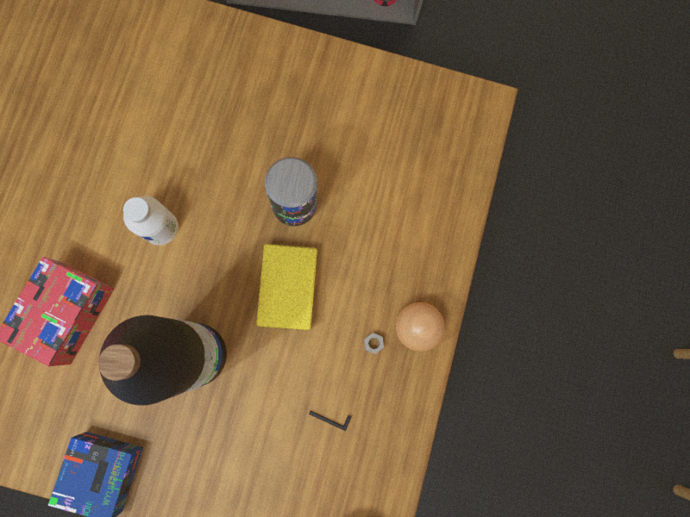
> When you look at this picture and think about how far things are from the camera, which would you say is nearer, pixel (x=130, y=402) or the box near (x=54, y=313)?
It's pixel (x=130, y=402).
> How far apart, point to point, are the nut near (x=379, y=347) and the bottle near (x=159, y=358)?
Looks like 13.6 in.
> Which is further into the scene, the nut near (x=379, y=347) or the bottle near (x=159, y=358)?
The nut, by depth.
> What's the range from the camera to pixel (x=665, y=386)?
63.5 in, roughly.
